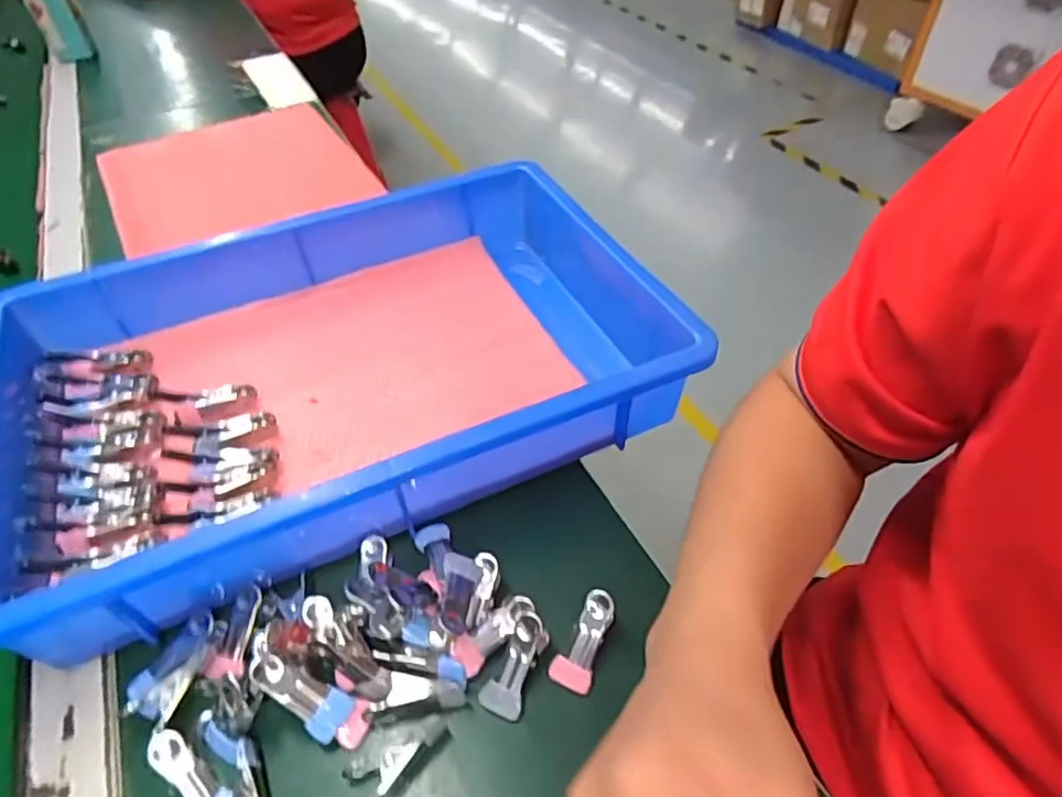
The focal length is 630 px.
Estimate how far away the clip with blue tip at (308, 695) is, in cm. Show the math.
Endpoints: (250, 665), (345, 722)
Actual span ~ 5.5 cm
Span in the image = sqrt((345 - 250)**2 + (722 - 665)**2) = 111 px
Distance from the camera = focal length * actual span / span in the image = 630 * 5.5 / 111 = 31.2 cm
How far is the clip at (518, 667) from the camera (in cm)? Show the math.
Endpoints: (539, 616), (491, 713)
Actual span ~ 5.8 cm
Span in the image = sqrt((539 - 491)**2 + (713 - 616)**2) = 108 px
Distance from the camera = focal length * actual span / span in the image = 630 * 5.8 / 108 = 33.8 cm
